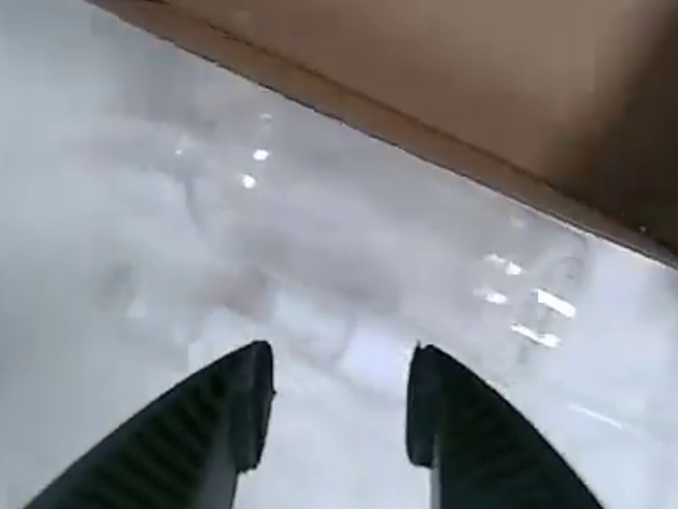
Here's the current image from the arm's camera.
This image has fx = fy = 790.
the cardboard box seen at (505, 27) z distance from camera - 20.4 centimeters
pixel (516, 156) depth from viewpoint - 21.2 centimeters
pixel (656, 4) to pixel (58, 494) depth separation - 10.4 centimeters
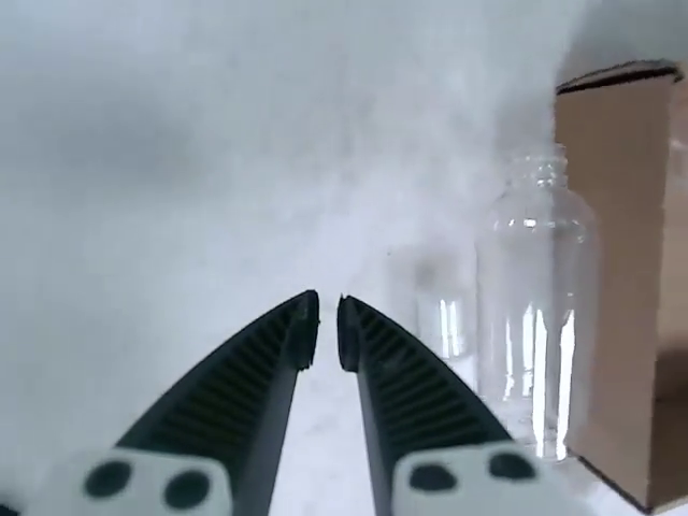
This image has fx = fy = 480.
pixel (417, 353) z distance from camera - 11.2 centimeters
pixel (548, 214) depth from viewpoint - 20.5 centimeters
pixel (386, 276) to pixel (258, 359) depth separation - 8.0 centimeters
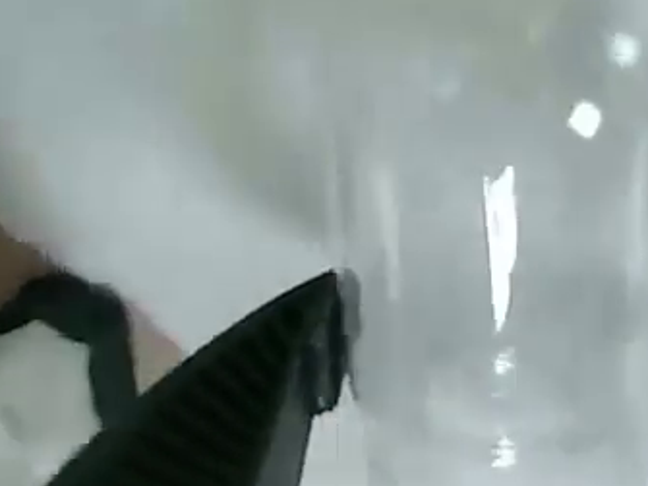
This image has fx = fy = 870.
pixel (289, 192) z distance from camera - 15.7 centimeters
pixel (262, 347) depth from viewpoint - 11.9 centimeters
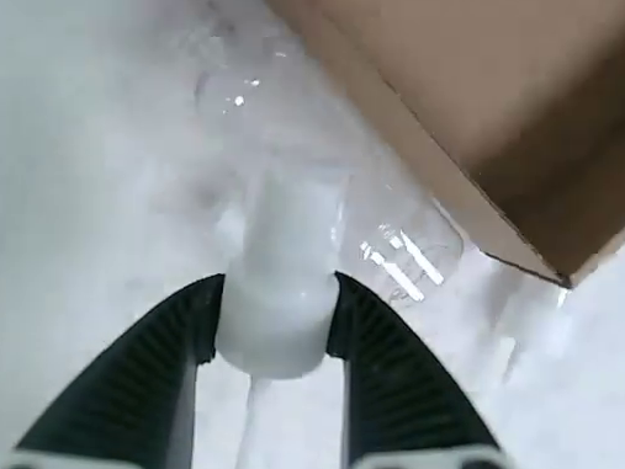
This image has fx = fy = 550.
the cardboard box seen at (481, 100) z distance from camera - 21.0 centimeters
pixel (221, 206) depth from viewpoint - 20.0 centimeters
